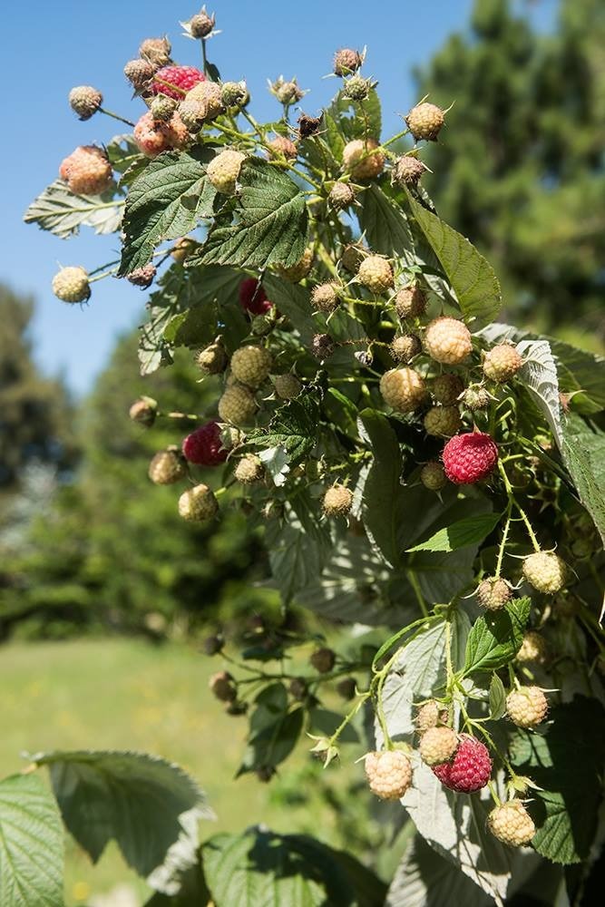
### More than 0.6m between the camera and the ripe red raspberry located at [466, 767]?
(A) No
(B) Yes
(A) No

